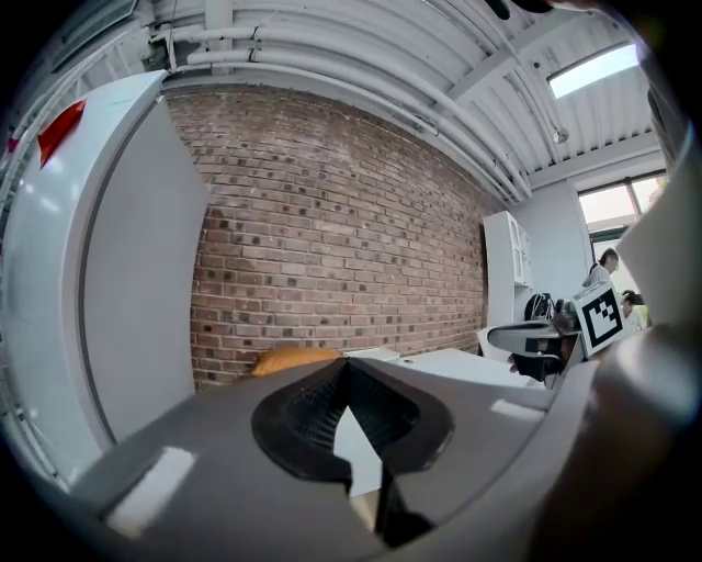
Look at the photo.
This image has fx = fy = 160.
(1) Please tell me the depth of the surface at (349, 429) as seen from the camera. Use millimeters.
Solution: 355
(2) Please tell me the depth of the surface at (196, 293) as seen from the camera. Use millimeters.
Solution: 575
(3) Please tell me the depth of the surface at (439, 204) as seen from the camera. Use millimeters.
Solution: 1202
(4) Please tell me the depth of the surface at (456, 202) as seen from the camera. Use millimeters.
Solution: 1323
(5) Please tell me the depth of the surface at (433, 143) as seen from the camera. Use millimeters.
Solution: 1276
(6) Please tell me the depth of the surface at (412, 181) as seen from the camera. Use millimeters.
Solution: 1102
